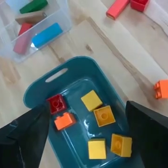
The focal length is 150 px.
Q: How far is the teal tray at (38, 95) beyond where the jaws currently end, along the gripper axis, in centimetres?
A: About 16.9 cm
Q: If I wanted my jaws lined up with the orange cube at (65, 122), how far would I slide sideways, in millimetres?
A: Left 33 mm
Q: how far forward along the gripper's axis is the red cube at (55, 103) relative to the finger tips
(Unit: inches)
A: About 7.1 in
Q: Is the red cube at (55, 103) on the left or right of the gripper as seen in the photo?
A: Left
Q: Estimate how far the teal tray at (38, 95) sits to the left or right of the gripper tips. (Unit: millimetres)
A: Left 85 mm
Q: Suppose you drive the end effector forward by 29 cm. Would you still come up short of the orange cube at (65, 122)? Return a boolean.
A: False
